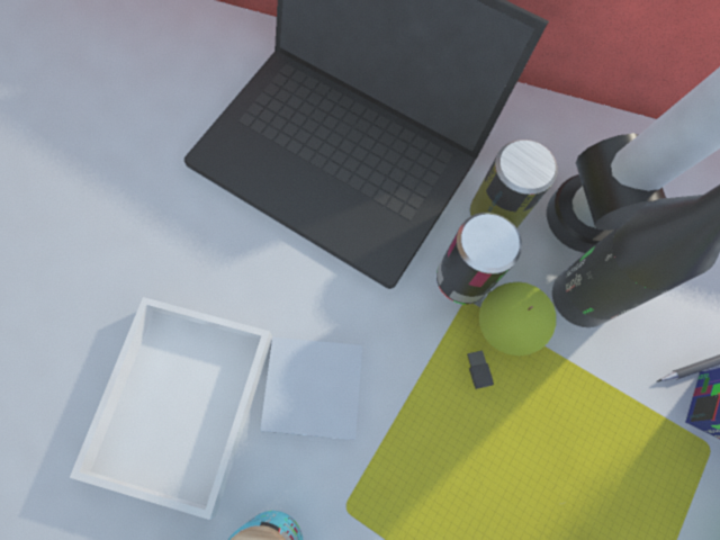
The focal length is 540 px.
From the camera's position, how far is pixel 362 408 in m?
0.609

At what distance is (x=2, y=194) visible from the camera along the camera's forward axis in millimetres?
673

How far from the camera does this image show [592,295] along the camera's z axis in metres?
0.580

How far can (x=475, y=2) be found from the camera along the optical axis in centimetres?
56.7

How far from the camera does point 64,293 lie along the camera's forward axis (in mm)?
635

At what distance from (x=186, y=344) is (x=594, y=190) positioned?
0.487m

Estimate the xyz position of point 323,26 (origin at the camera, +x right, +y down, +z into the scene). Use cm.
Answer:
(-4.6, -30.7, 68.3)

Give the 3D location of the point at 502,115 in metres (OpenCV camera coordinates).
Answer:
(0.193, -0.210, 0.748)

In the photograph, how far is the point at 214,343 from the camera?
2.038 ft

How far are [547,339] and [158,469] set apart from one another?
17.27 inches

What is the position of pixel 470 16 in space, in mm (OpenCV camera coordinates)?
(117, -268, 580)

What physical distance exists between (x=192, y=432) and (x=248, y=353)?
0.338ft

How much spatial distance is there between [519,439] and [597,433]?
3.48 inches

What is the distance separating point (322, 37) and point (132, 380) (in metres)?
0.481

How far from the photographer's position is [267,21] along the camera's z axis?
30.83 inches

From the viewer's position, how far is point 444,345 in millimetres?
637

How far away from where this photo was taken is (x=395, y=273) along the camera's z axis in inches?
25.65

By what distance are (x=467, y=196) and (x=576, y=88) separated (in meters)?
0.237
